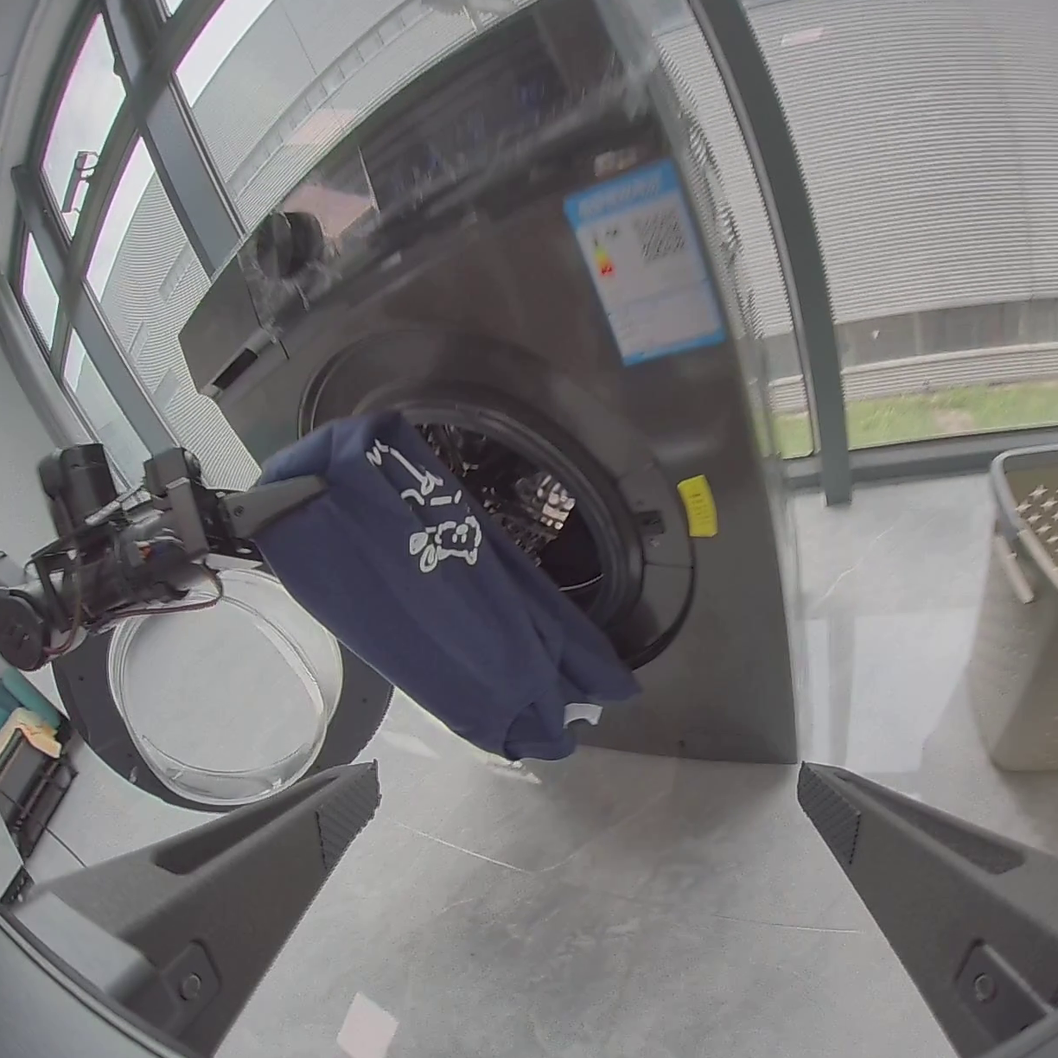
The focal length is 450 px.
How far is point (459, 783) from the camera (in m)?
0.77
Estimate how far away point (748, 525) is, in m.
0.33
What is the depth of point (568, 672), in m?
0.39
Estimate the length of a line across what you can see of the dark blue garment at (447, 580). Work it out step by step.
Real size ≈ 14.1 cm
Opposite edges: (363, 658), (501, 531)
Size in the image = √((501 − 363)² + (658 − 531)²) = 188 px
